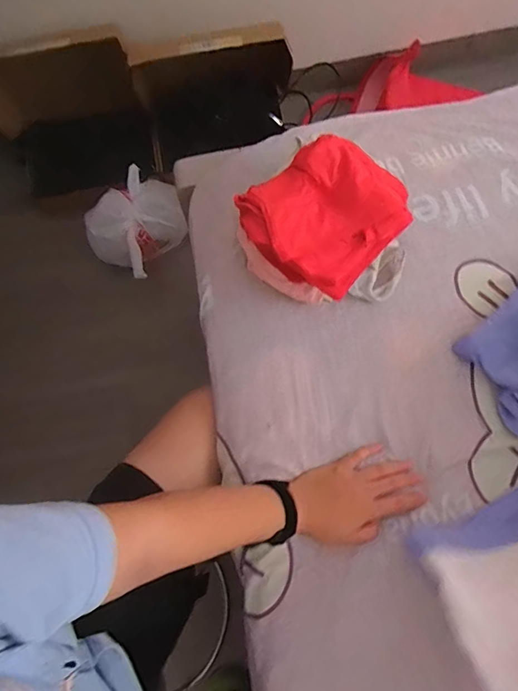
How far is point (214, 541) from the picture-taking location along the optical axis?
397 millimetres

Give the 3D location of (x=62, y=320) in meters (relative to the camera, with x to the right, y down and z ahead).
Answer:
(-0.527, -0.068, 1.172)

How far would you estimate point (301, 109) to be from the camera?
4.165 ft

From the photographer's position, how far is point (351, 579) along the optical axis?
50.7cm

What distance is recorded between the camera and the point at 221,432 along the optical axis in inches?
22.18

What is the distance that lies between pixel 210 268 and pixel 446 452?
39.6 centimetres

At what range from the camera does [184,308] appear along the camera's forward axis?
122.3 cm

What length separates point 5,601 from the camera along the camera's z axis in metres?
0.25

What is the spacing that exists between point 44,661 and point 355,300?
1.603ft

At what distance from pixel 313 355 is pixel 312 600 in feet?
0.95

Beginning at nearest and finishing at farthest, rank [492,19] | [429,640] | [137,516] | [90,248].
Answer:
[137,516] → [429,640] → [90,248] → [492,19]

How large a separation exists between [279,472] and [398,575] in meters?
0.18

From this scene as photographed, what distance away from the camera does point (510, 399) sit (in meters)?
0.53

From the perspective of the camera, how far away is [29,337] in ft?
3.86

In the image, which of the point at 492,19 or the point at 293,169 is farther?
the point at 492,19

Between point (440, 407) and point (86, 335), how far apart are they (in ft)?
3.11

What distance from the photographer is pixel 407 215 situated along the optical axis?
533 millimetres

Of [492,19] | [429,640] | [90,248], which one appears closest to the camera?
[429,640]

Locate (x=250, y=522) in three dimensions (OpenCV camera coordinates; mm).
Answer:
(-8, 171, 422)

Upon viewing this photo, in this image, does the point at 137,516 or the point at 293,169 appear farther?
the point at 293,169

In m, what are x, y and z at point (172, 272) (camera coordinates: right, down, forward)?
(-0.237, -0.201, 1.196)

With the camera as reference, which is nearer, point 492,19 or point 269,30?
point 269,30

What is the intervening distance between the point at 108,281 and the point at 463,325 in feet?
2.97
